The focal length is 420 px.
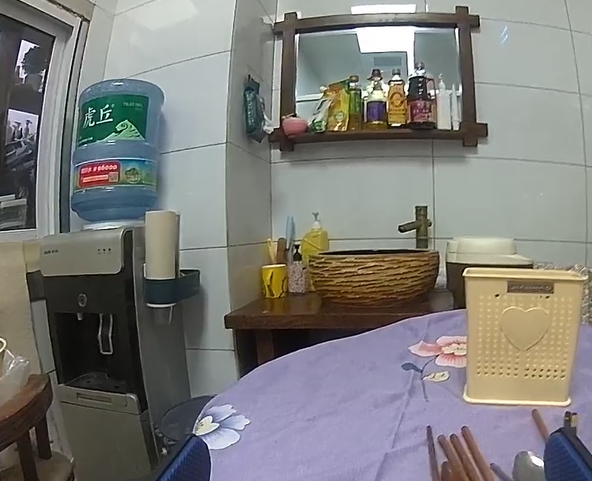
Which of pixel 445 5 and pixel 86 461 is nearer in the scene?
pixel 86 461

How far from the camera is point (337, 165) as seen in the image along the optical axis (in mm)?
1485

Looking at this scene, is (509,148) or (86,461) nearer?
(86,461)

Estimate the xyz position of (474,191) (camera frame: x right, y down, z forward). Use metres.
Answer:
(0.619, -0.190, 1.365)

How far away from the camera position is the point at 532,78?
4.262ft

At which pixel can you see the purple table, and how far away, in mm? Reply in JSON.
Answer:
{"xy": [309, 471], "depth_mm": 315}

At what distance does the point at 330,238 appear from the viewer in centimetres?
149.3

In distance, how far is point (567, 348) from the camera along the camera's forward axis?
1.217ft

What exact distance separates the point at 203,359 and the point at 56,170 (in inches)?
29.14

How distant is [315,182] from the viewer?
4.936 feet

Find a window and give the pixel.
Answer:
(5, 127)

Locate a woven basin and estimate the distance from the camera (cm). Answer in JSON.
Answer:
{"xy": [374, 276], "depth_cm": 103.3}

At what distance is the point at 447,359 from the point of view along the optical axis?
22.41 inches

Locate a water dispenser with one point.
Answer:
(107, 329)

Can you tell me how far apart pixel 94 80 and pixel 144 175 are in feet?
1.683

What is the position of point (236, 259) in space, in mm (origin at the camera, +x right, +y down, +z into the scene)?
(-175, 53, 1217)

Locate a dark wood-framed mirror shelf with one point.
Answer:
(376, 136)

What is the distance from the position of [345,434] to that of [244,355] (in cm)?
83.7

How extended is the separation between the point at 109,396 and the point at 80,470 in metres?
0.329

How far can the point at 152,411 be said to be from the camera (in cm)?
97.6

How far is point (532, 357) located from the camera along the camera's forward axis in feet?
1.276

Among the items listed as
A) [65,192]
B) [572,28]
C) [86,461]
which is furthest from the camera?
[572,28]
